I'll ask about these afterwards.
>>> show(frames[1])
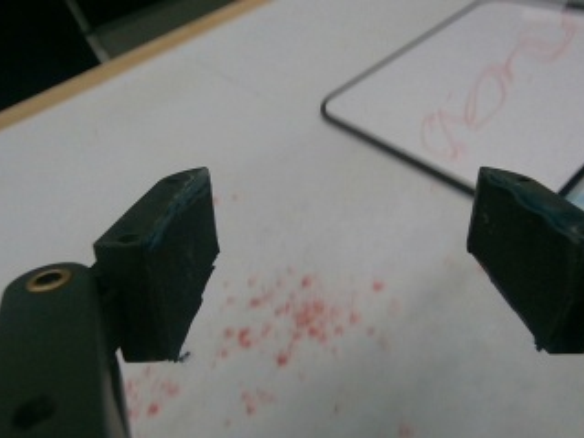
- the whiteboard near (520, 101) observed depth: 21.7 cm
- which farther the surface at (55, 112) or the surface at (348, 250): The surface at (55, 112)
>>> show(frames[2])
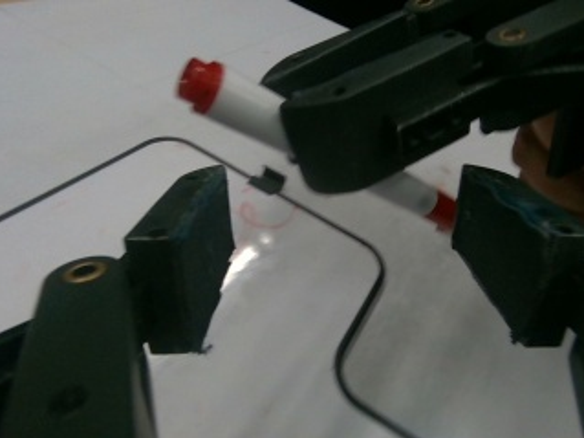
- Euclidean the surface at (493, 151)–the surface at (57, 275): 34.8 cm
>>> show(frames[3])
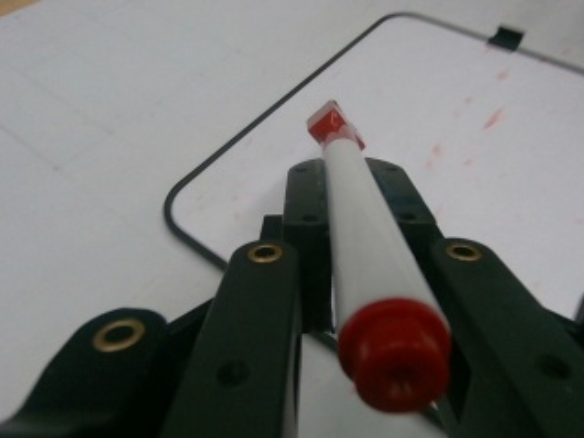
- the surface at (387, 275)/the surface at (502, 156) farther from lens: The surface at (502, 156)
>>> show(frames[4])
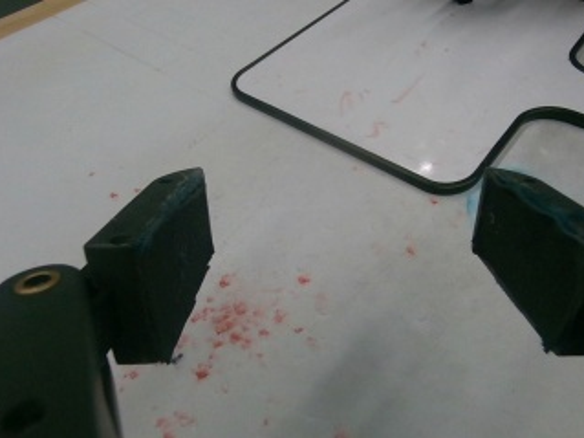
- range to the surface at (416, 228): 16.8 cm
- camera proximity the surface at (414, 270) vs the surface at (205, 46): The surface at (414, 270)
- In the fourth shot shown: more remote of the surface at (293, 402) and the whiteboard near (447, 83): The whiteboard near (447, 83)
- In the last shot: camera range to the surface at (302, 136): 21.4 cm
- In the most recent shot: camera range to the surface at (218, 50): 28.2 cm
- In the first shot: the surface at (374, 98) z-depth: 25.2 cm
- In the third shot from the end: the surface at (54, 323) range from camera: 6.5 cm
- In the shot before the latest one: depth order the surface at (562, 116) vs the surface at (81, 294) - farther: The surface at (562, 116)
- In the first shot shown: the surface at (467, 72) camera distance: 24.7 cm
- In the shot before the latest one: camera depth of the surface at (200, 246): 16.0 cm
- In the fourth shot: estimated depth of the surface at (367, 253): 16.4 cm
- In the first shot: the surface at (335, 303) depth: 16.7 cm
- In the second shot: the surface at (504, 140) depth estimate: 35.6 cm
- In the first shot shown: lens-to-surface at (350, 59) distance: 29.6 cm
